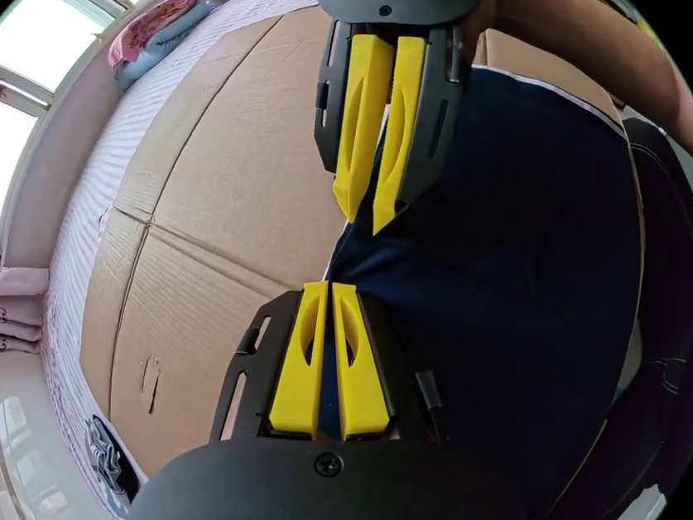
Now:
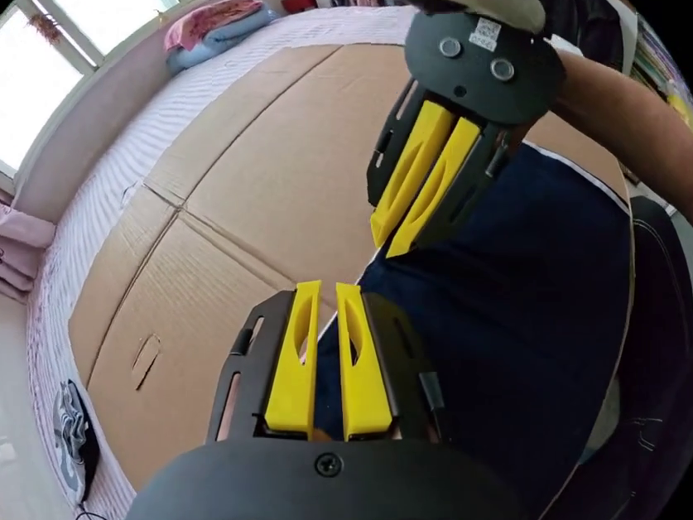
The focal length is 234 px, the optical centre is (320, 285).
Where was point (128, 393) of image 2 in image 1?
[143, 417]
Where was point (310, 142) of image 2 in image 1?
[260, 121]
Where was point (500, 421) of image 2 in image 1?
[515, 396]
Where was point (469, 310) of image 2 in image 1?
[463, 277]
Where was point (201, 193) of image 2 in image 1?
[165, 203]
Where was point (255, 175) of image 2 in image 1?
[211, 170]
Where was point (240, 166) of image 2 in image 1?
[196, 165]
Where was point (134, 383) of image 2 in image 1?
[146, 407]
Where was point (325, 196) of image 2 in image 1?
[284, 176]
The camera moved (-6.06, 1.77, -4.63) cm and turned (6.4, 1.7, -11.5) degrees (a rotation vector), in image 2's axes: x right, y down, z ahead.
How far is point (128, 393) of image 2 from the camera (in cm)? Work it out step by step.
In image 1: (143, 417)
Lens distortion: too large to triangulate
Depth by eye: about 52.6 cm
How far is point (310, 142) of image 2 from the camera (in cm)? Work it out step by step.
In image 1: (260, 121)
Lens distortion: too large to triangulate
Depth by eye: about 60.5 cm
